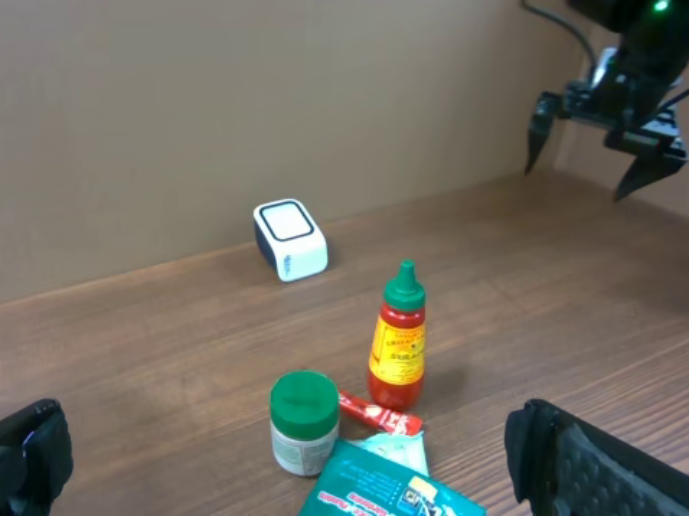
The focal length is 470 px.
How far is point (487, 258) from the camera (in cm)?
77.7
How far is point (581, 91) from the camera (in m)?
0.464
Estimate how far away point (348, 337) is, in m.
0.625
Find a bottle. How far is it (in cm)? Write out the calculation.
Location: (398, 348)
Endpoints: (375, 333), (424, 337)
Span in pixels = √((424 - 375)² + (337 - 333)²) = 49 px
Actual span ≈ 4.9 cm
Distance = focal length · actual span / span in pixels = 470 · 4.9 / 49 = 47.0 cm
